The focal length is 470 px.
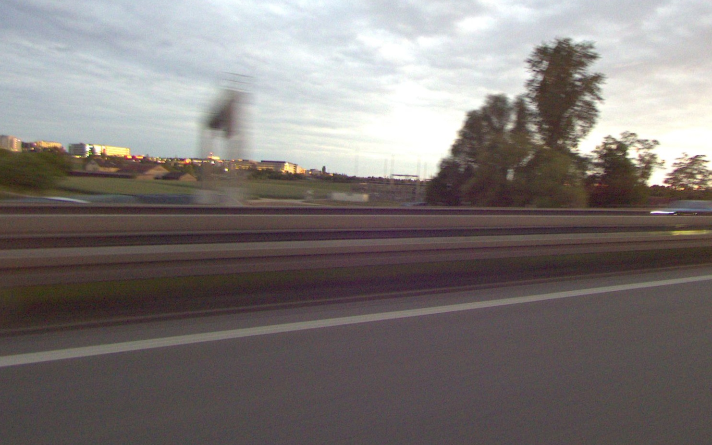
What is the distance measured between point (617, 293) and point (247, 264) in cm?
589

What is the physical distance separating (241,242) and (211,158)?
3816 centimetres

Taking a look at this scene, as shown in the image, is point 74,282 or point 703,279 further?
point 703,279

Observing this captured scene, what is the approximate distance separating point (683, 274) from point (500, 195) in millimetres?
64201

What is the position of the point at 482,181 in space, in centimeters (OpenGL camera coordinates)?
(2061, 641, -7535)

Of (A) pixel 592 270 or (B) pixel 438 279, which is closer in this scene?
(B) pixel 438 279

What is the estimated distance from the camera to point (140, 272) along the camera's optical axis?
579cm

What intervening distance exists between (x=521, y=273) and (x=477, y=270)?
31.8 inches

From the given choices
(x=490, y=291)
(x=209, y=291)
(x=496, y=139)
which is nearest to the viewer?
(x=209, y=291)

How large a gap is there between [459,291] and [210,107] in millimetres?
36287

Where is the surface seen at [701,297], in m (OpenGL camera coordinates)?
(5.59, -1.17, -7.28)

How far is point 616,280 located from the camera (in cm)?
892

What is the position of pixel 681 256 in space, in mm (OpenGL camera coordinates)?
(8276, -834, -11419)

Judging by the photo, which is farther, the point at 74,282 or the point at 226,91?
the point at 226,91

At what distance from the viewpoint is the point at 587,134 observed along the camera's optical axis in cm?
7438

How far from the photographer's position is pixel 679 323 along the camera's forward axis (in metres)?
5.65

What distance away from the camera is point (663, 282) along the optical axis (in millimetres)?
8594

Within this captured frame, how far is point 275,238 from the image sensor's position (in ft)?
31.7

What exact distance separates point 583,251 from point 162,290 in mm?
7644

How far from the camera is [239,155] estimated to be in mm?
28414

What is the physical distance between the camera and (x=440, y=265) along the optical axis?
866 cm

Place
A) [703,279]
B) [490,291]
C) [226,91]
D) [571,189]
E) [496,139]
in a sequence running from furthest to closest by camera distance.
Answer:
[496,139]
[571,189]
[226,91]
[703,279]
[490,291]

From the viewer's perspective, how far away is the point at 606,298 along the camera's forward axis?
23.8 ft
